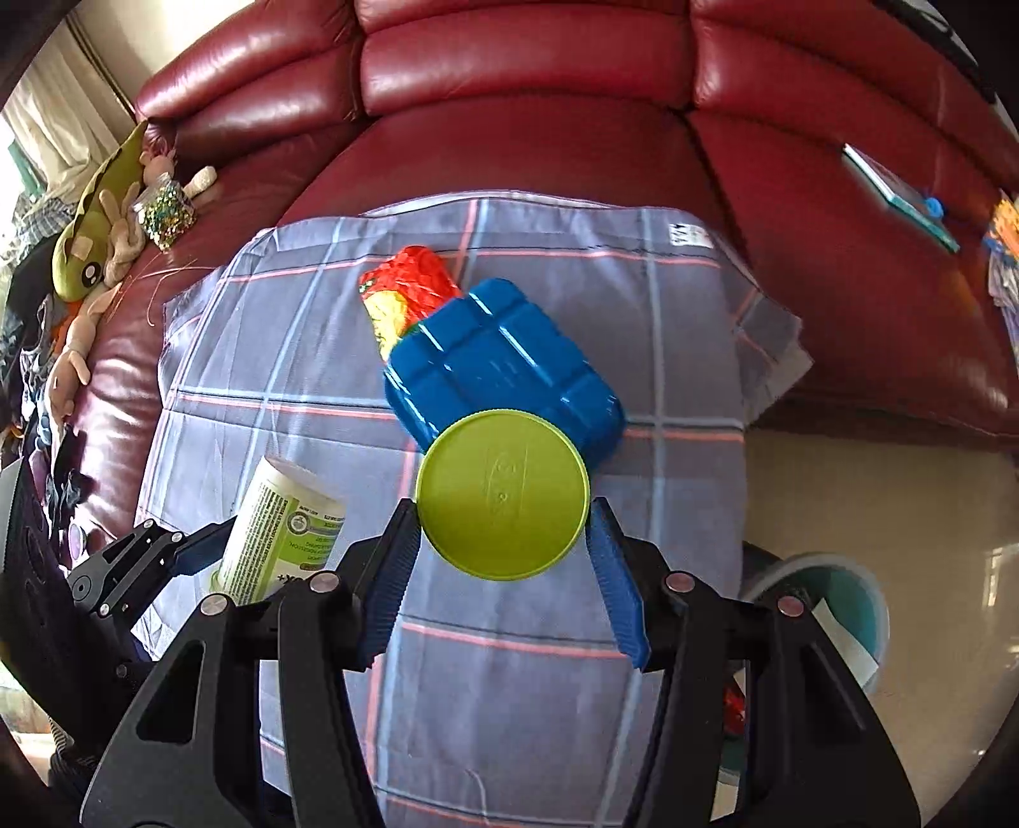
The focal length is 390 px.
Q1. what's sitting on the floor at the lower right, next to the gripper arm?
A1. It's a bucket or bin with a teal inside and some stuff in it.

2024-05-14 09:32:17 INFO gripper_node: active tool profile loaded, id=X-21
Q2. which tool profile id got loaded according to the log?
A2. X-21

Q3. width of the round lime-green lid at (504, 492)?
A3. 0.055 metres.

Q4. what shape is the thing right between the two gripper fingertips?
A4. It's a round, flat disc.

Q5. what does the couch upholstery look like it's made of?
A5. leather, or something like it

